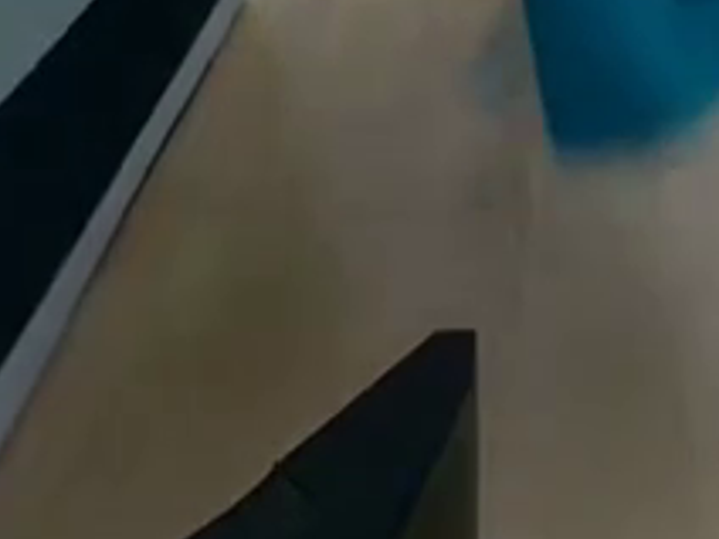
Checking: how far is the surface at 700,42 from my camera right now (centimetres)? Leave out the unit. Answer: 18.5
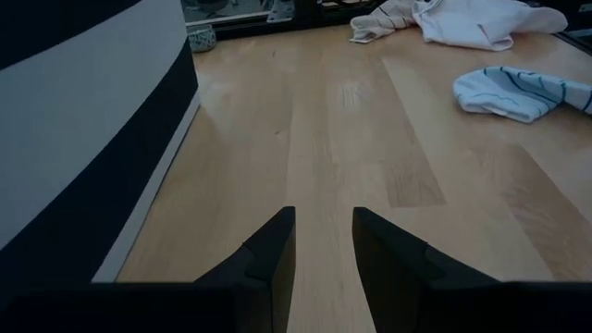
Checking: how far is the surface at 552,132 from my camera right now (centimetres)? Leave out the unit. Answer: 27.3
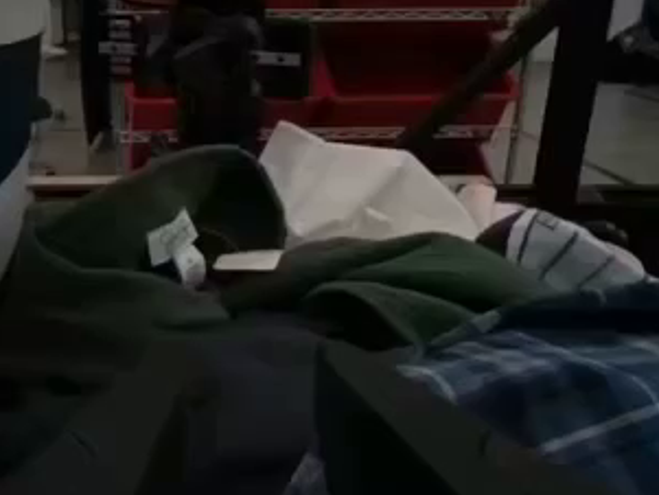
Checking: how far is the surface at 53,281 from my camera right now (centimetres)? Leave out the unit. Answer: 29.0
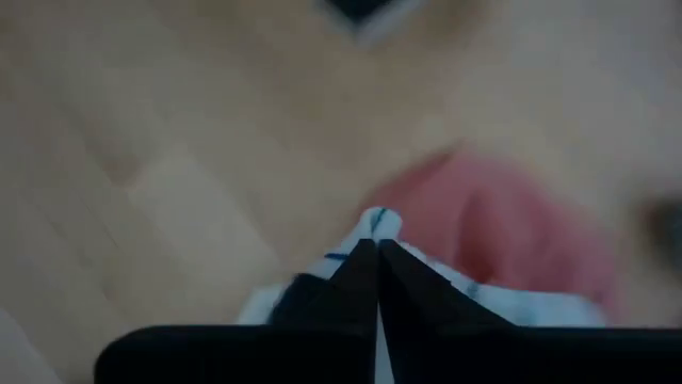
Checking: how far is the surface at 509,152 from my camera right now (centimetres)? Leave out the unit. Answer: 21.7
